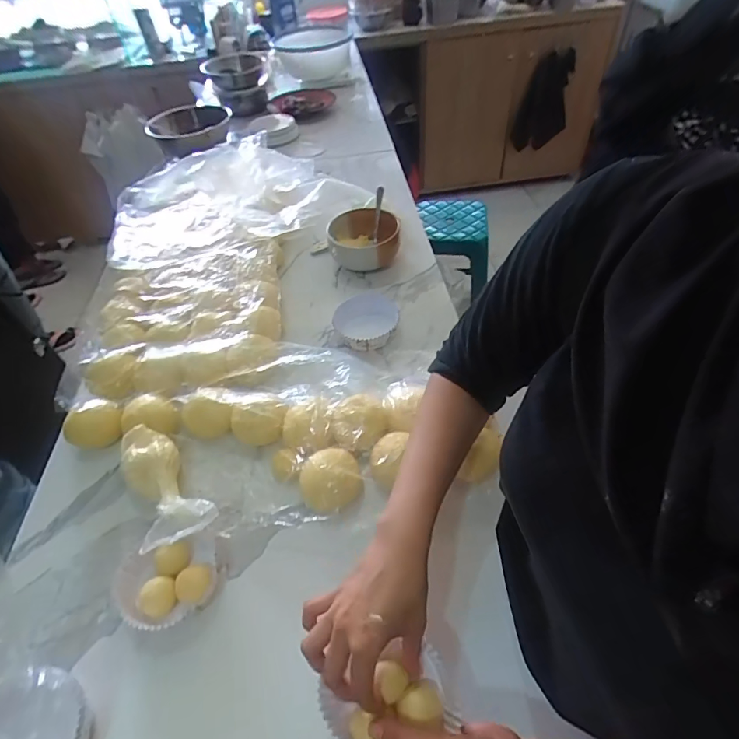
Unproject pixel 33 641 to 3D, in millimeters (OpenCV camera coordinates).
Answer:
(-340, 276, 440)

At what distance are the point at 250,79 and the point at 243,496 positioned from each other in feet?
4.037

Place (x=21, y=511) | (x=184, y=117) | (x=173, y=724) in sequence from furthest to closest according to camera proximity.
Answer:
(x=21, y=511) > (x=184, y=117) > (x=173, y=724)

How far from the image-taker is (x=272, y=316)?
67.3cm

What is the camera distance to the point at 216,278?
28.51 inches

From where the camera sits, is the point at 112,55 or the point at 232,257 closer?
the point at 232,257

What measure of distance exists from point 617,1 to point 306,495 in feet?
7.634

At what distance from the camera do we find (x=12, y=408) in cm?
148.7

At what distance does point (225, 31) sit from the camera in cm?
183.8

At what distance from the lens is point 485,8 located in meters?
1.694

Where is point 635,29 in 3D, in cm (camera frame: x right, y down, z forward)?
(112.2, -143.7, 183.2)

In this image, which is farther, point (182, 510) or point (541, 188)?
point (541, 188)

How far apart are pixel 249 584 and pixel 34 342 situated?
4.601 ft

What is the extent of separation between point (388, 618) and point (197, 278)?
0.605 metres

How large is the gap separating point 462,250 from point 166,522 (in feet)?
4.084

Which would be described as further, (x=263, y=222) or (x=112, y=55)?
(x=112, y=55)

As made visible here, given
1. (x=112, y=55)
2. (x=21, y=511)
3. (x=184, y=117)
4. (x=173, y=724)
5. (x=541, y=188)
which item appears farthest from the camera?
(x=541, y=188)

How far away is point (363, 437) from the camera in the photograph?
517 mm

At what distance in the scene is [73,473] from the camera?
55.4 cm

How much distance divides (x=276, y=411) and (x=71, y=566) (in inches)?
11.02

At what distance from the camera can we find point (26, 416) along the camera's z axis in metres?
1.519

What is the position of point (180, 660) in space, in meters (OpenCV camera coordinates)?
(-0.187, 0.286, 0.427)

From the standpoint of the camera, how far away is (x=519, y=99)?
188.9 cm
